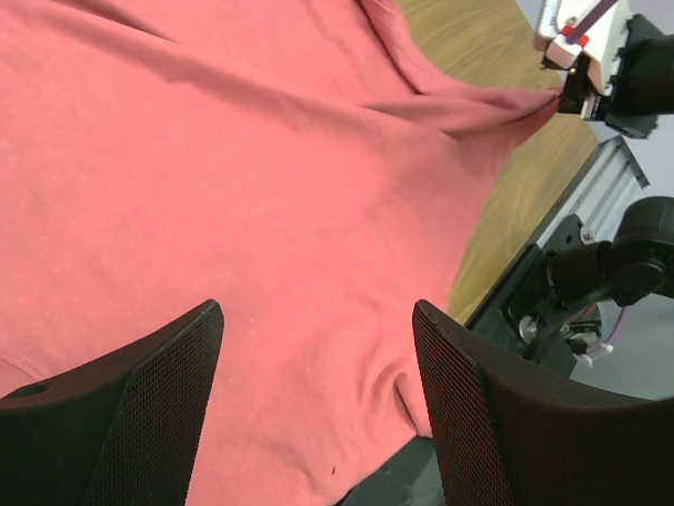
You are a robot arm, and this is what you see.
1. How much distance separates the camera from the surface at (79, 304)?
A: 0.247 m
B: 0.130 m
A: 0.247 m
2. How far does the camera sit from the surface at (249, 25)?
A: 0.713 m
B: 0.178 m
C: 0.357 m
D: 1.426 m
C: 0.357 m
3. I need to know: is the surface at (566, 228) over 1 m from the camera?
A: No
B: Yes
A: No
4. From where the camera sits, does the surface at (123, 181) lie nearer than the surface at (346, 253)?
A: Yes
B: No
A: Yes
